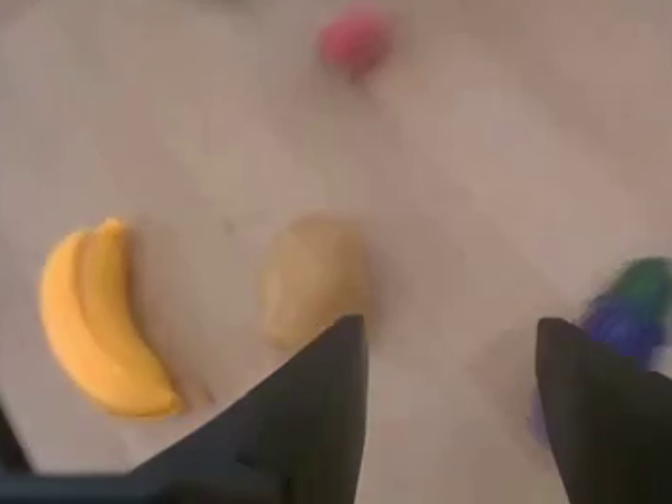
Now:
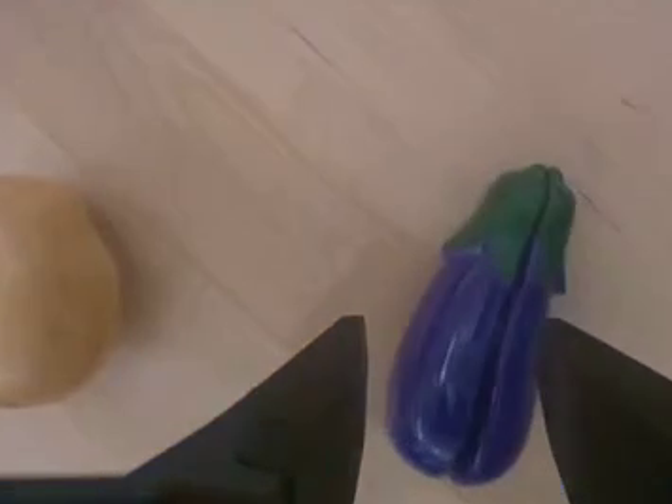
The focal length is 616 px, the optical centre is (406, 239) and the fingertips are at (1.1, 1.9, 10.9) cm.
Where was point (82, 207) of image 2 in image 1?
[357, 244]
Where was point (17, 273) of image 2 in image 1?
[317, 274]
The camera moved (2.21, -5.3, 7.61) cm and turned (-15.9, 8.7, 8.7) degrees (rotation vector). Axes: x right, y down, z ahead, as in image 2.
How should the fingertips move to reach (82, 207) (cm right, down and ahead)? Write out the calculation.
Same point in image 1: (357, 244)
Lens distortion: small
Corrected for the turn = (357, 244) rotated by (15.9, -8.7, -8.7) degrees = (245, 83)
Shift in x = 245 - 82 = 163 px
Pixels from centre = 245 - 406 = -161 px
Depth = (focal length * move right - pixels from centre * move ahead) / shift = (616 * 2.21 - (-161) * 7.61) / 163 = (1361.36 - (-1225.21)) / 163 = 2586.57 / 163 = 15.9 cm
Right of the camera = (x - centre x) * depth / focal length = (82 - 406) * 15.9 / 616 = -8.4 cm
Down from the camera = (y - centre y) * depth / focal length = (207 - 239) * 15.9 / 616 = -0.8 cm
From the fingertips = (right, down, depth) - fingertips = (-8.4, -0.8, 15.9) - (1.1, 1.9, 10.9) = (-9.5, -2.7, 5.0) cm
Between the fingers? no
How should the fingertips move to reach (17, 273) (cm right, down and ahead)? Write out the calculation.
Same point in image 1: (317, 274)
Lens distortion: small
Corrected for the turn = (317, 274) rotated by (15.9, -8.7, -8.7) degrees = (209, 121)
Shift in x = 209 - 17 = 192 px
Pixels from centre = 209 - 406 = -197 px
Depth = (focal length * move right - pixels from centre * move ahead) / shift = (616 * 2.21 - (-197) * 7.61) / 192 = (1361.36 - (-1499.17)) / 192 = 2860.53 / 192 = 14.9 cm
Right of the camera = (x - centre x) * depth / focal length = (17 - 406) * 14.9 / 616 = -9.4 cm
Down from the camera = (y - centre y) * depth / focal length = (273 - 239) * 14.9 / 616 = 0.8 cm
From the fingertips = (right, down, depth) - fingertips = (-9.4, 0.8, 14.9) - (1.1, 1.9, 10.9) = (-10.5, -1.1, 4.0) cm
Between the fingers? no
